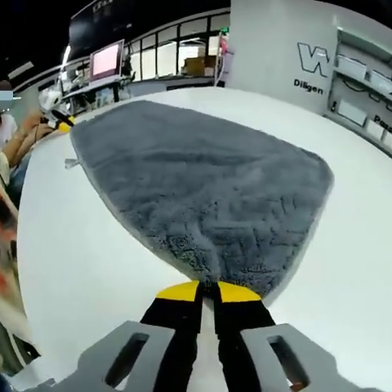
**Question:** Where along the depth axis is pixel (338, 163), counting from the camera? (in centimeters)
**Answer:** About 26.7 cm from the camera.

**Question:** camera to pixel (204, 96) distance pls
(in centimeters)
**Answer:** About 68.5 cm.

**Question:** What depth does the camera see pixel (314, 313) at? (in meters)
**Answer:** It's about 0.088 m away.

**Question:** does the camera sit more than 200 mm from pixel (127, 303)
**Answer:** no

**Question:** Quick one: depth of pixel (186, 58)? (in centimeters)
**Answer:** It's 265.4 cm away.

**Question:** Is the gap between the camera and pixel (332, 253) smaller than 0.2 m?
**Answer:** yes

